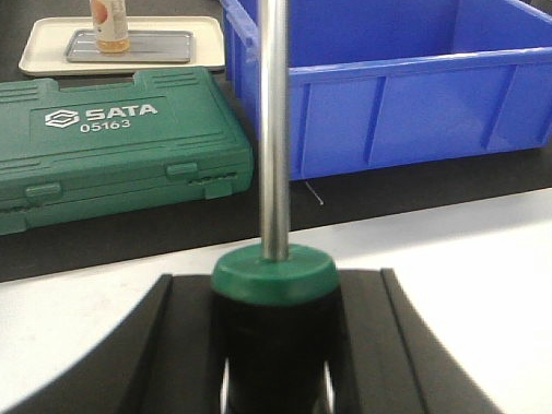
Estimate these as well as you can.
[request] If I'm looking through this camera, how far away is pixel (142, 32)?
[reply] 110.0 cm.
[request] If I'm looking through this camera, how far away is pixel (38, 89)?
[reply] 74.9 cm.
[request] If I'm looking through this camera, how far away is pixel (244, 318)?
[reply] 9.9 cm.
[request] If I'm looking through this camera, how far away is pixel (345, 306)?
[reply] 9.6 cm.
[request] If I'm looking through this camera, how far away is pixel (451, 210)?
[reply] 77.3 cm.
